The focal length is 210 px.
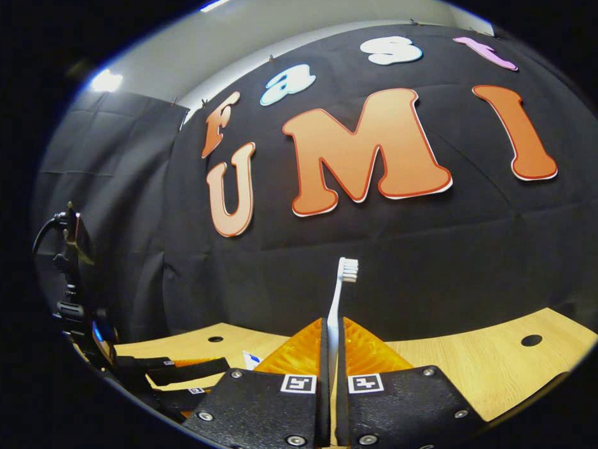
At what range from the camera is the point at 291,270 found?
0.509 metres

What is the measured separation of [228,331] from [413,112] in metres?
0.899

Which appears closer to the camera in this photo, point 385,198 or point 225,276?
point 385,198

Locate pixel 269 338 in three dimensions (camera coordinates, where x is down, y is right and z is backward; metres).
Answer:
(0.389, -0.105, -0.530)

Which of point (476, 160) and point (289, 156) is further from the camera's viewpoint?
point (289, 156)

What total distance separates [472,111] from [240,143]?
2.203ft

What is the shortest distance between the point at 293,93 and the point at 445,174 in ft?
1.660

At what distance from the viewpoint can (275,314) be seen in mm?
551

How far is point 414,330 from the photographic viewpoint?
0.341 meters

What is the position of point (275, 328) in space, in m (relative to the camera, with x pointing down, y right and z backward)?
(0.360, -0.086, -0.555)

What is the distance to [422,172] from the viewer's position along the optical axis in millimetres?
321

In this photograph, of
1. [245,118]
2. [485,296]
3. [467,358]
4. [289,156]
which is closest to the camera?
[467,358]

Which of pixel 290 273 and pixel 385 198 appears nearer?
pixel 385 198

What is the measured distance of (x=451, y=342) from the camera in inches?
10.74

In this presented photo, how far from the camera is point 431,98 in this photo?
0.957 feet

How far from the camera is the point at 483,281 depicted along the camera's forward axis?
0.261 m

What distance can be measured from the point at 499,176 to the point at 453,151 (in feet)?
0.363

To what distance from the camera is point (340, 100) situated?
0.416 m

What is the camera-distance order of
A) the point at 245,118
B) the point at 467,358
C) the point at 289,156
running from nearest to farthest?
1. the point at 467,358
2. the point at 289,156
3. the point at 245,118

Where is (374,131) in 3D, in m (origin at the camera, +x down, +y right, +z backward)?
(-0.224, 0.149, -0.366)

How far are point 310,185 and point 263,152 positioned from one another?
21.2 centimetres

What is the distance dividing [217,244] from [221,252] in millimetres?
40

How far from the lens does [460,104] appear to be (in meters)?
0.255
